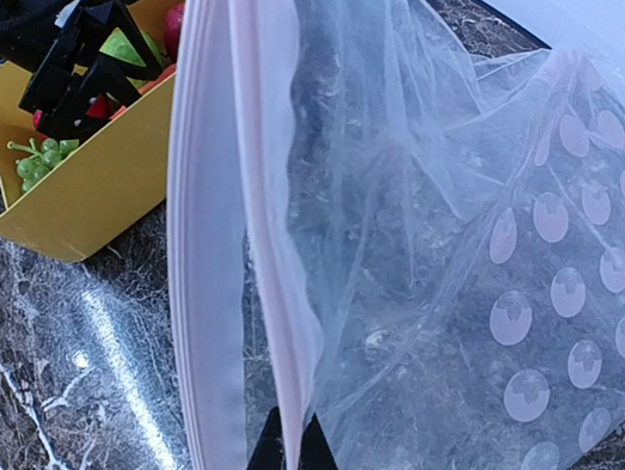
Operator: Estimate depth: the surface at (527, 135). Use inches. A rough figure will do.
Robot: 12 in
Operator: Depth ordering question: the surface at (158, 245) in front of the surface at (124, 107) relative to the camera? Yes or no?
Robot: no
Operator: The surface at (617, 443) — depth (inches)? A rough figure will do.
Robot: 8 in
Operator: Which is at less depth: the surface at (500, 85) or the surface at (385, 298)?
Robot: the surface at (385, 298)
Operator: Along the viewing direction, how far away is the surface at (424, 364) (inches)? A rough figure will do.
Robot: 10 in
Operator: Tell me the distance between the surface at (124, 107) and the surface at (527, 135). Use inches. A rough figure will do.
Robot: 13 in
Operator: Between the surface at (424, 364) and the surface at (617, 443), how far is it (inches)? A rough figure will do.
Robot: 6 in
